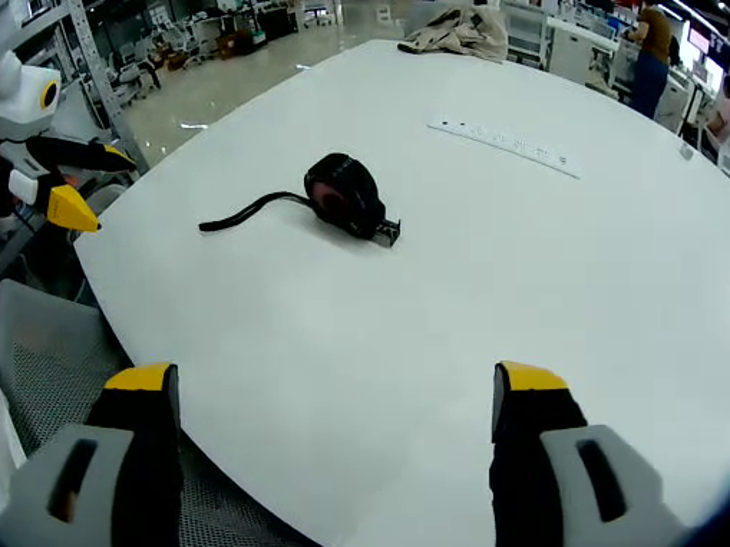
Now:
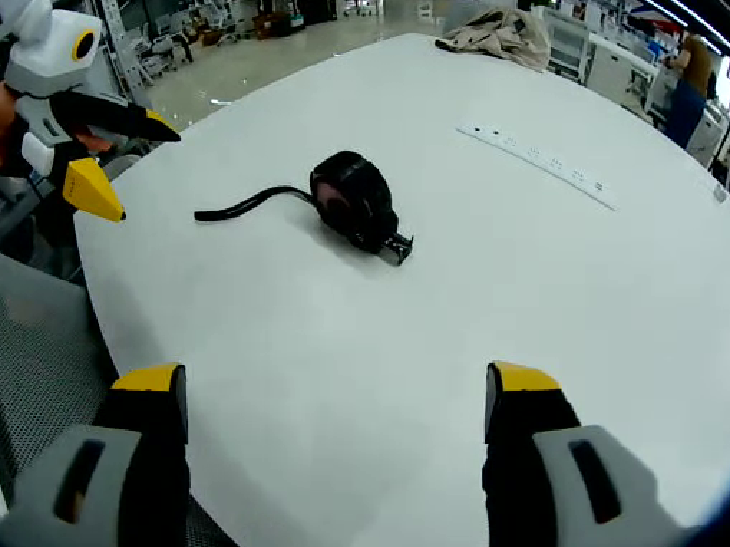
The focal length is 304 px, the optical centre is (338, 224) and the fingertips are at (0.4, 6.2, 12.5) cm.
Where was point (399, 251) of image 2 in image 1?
[390, 234]
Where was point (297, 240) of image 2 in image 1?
[297, 237]
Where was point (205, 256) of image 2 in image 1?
[214, 263]
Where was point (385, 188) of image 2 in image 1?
[371, 181]
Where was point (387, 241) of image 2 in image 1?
[379, 227]
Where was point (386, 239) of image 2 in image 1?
[377, 225]
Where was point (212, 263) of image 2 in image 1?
[220, 268]
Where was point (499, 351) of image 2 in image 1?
[493, 323]
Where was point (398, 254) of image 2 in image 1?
[389, 236]
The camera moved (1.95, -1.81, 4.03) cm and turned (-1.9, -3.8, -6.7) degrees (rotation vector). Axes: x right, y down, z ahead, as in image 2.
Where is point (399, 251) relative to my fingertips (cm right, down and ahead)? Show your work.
In image 1: (390, 234)
Lens distortion: small
Corrected for the turn = (390, 234) rotated by (1.9, 3.8, 6.7) degrees = (410, 231)
Parallax in y = 231 - 251 = -20 px
Pixels from centre = 231 - 224 = 7 px
Depth = (focal length · move down - pixels from centre · move ahead) / parallax = (304 · (-1.81) - 7 · 4.03) / (-20) = (-550.24 - 28.21) / (-20) = -578.45 / (-20) = 28.9 cm
Right of the camera = (x - centre x) · depth / focal length = (399 - 338) · 28.9 / 304 = 5.8 cm
Down from the camera = (y - centre y) · depth / focal length = (251 - 224) · 28.9 / 304 = 2.6 cm
Offset = (right, down, depth) - fingertips = (5.8, 2.6, 28.9) - (0.4, 6.2, 12.5) = (5.4, -3.6, 16.4) cm
Between the fingers? no
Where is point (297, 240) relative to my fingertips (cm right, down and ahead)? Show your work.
In image 1: (297, 237)
Lens distortion: small
Corrected for the turn = (297, 237) rotated by (1.9, 3.8, 6.7) degrees = (317, 223)
Parallax in x = 317 - 297 = 20 px
Pixels from centre = 317 - 338 = -21 px
Depth = (focal length · move right - pixels from centre · move ahead) / parallax = (304 · 1.95 - (-21) · 4.03) / 20 = (592.8 - (-84.63)) / 20 = 677.43 / 20 = 33.9 cm
Right of the camera = (x - centre x) · depth / focal length = (297 - 338) · 33.9 / 304 = -4.6 cm
Down from the camera = (y - centre y) · depth / focal length = (240 - 224) · 33.9 / 304 = 1.8 cm
Offset = (right, down, depth) - fingertips = (-4.6, 1.8, 33.9) - (0.4, 6.2, 12.5) = (-5.0, -4.4, 21.4) cm
Between the fingers? no
